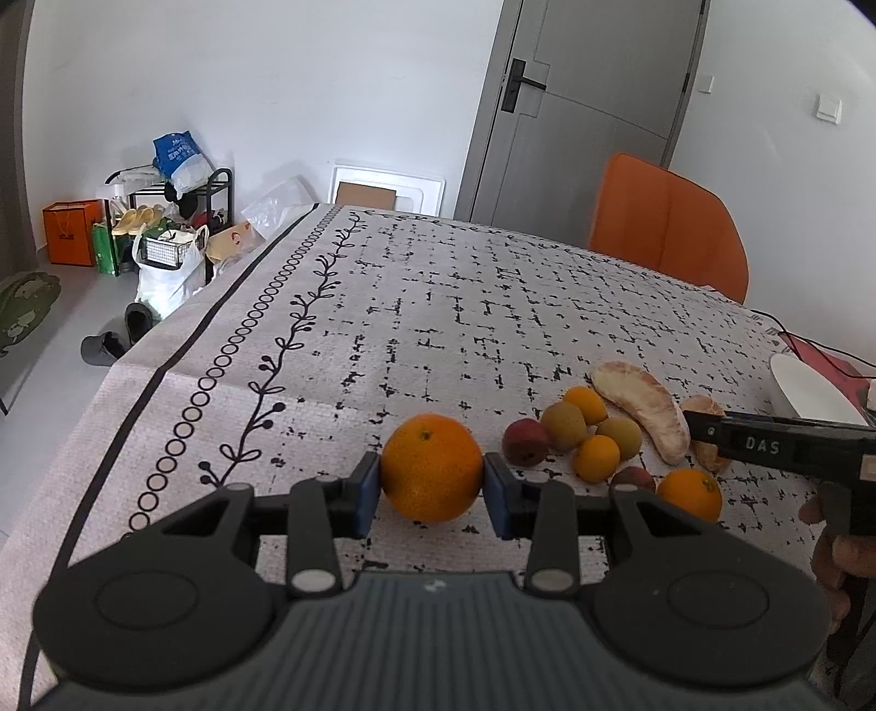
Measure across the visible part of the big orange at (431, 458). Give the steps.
Real span ≈ 3.9 cm
Endpoints: (431, 414), (431, 522)
Apparent span = 522 − 414 = 108 px
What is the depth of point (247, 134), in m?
1.43
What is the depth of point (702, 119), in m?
1.19
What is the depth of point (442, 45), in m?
1.23
